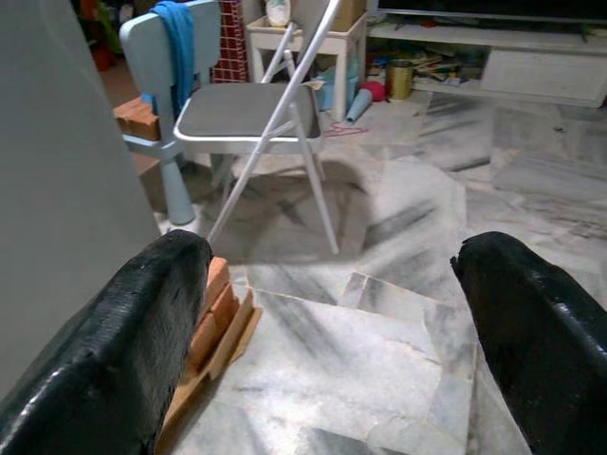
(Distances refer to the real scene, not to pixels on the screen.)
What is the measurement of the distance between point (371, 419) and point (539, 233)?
33.96 inches

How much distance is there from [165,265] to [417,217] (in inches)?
51.91

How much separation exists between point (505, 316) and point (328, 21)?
793mm

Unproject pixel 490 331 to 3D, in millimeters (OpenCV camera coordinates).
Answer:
(43, 25, 86)

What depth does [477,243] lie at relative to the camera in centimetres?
9.4

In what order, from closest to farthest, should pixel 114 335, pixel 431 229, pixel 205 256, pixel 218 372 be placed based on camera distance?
pixel 114 335, pixel 205 256, pixel 218 372, pixel 431 229

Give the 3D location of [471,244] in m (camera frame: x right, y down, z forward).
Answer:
(0.043, 0.005, 0.096)

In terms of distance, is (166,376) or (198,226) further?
(198,226)

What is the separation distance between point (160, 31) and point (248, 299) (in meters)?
0.72

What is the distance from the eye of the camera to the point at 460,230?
1270 millimetres

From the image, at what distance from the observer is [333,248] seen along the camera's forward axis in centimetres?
117.6

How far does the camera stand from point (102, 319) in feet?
0.20

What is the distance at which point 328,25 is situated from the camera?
76.0 centimetres

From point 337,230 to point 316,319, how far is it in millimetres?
359

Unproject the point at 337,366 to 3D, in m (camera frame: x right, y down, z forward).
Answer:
(0.084, 0.346, 0.915)

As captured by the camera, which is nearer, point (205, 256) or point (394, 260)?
point (205, 256)

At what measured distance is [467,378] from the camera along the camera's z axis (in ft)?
2.91

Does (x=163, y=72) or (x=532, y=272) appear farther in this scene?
(x=163, y=72)

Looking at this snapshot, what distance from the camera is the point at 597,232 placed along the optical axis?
4.116ft

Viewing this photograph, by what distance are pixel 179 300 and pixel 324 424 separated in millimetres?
855

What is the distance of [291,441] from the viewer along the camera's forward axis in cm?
80.0

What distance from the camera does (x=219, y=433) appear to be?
2.667ft

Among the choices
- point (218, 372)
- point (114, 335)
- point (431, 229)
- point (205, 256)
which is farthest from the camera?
point (431, 229)
